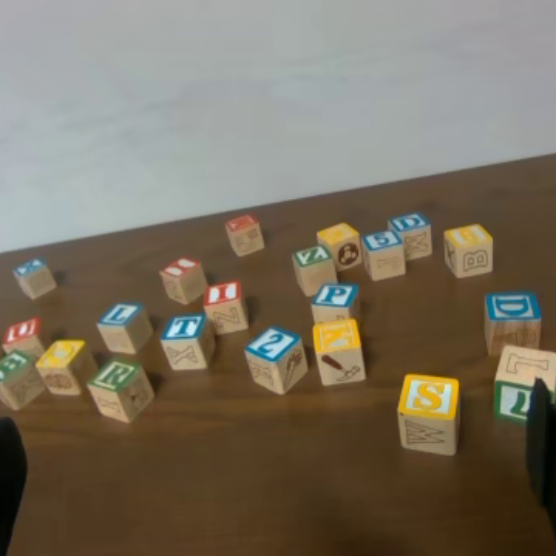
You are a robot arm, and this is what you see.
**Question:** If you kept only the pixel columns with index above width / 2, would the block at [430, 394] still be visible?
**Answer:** yes

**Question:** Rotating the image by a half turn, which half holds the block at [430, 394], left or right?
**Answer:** left

